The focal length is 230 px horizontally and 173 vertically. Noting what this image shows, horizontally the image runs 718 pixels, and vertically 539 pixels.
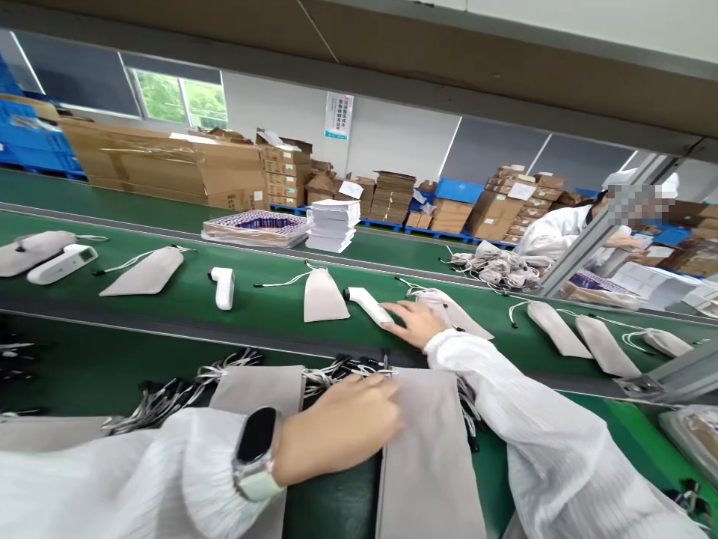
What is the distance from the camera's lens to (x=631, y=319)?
55.8 centimetres

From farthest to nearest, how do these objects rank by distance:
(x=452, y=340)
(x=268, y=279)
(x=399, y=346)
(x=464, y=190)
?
(x=464, y=190)
(x=268, y=279)
(x=399, y=346)
(x=452, y=340)

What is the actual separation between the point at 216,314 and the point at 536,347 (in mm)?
596

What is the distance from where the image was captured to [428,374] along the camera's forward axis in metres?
0.283

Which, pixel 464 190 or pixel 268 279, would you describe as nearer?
pixel 268 279

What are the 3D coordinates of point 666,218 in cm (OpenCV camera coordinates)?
(428.0, -94.3, 275.1)

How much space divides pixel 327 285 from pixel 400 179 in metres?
2.844

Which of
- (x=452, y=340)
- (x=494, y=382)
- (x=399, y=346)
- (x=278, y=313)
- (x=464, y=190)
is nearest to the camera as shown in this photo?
(x=494, y=382)

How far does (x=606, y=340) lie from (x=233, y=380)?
0.656 metres

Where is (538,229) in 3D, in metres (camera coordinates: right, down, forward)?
(0.741, -0.219, 0.882)

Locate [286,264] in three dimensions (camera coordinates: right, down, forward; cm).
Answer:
(-18.2, -1.7, 63.0)

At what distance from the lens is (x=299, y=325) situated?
1.346 feet

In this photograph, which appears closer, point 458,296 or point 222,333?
point 222,333

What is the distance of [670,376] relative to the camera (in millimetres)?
304

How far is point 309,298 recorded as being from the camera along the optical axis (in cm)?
46.8

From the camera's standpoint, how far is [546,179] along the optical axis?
2.635 metres

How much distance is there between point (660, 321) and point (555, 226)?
0.523 meters

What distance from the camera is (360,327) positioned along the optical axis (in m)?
0.413

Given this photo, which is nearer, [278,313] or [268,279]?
[278,313]

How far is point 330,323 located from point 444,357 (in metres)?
0.212

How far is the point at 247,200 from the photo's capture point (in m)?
1.276

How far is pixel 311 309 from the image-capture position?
0.439 m

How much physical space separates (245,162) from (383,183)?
2.094 metres
